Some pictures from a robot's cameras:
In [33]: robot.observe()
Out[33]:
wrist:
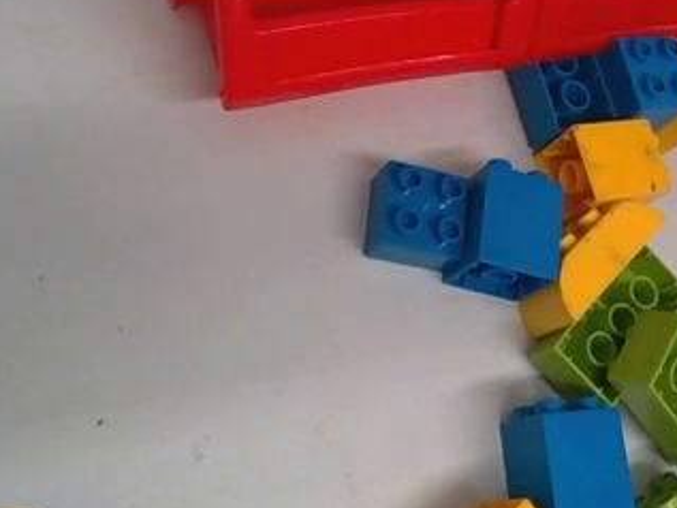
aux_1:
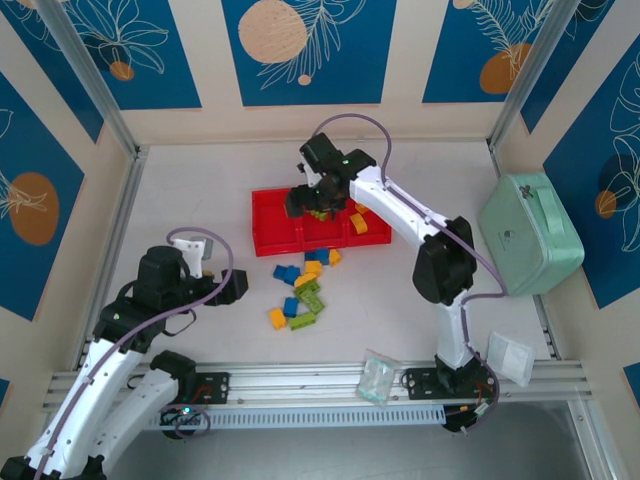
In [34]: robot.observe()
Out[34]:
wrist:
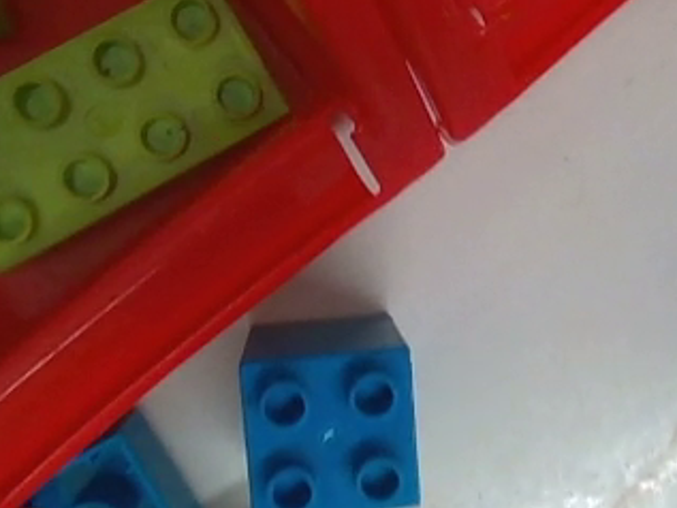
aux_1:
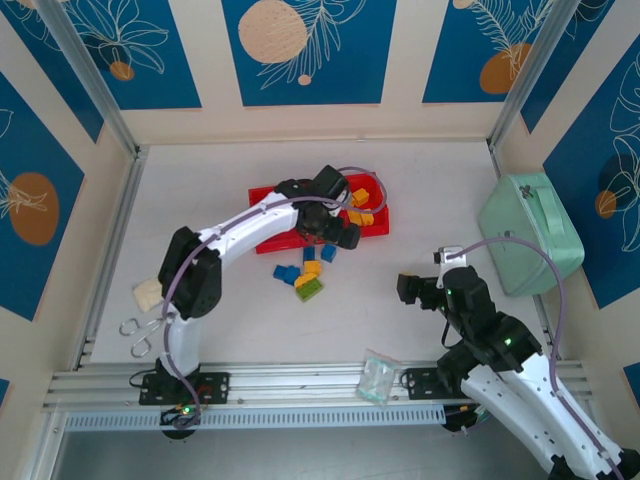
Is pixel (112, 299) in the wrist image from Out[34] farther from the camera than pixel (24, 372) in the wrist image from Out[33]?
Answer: No
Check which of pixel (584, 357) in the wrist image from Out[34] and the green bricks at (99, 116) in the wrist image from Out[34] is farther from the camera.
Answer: Pixel (584, 357) in the wrist image from Out[34]
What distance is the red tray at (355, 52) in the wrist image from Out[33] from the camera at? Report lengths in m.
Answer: Roughly 0.288 m
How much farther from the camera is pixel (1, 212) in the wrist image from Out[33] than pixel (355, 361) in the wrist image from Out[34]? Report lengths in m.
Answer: 0.118 m
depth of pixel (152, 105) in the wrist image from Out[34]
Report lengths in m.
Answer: Roughly 0.165 m
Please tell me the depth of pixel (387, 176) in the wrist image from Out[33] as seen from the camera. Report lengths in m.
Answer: Roughly 0.296 m
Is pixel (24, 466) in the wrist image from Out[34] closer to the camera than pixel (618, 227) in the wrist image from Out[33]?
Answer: Yes
